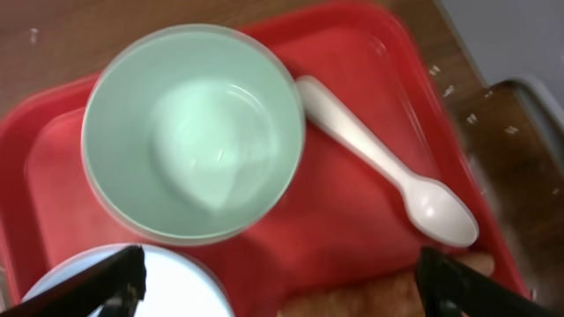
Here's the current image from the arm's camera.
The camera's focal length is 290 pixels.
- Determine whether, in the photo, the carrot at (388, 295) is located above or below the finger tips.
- The carrot at (388, 295) appears below the finger tips in the photo.
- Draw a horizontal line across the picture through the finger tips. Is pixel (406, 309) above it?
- No.
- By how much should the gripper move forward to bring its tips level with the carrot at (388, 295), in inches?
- 1.7 inches ahead.
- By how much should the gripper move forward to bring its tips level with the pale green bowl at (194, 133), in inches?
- 4.6 inches ahead.
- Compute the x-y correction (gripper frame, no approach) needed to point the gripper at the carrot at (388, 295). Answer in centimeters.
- Move the gripper 6.2 centimeters to the right and 7.2 centimeters down.
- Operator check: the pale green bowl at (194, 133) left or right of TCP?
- My answer: left.
